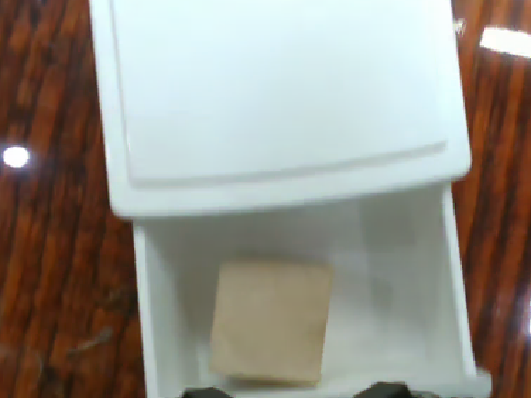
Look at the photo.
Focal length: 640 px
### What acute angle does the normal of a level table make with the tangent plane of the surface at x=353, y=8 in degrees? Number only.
88

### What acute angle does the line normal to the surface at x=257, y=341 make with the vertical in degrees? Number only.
1

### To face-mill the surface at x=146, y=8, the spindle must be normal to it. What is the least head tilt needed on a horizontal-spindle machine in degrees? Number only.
87

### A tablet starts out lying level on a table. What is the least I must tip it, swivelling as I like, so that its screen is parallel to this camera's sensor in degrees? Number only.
7

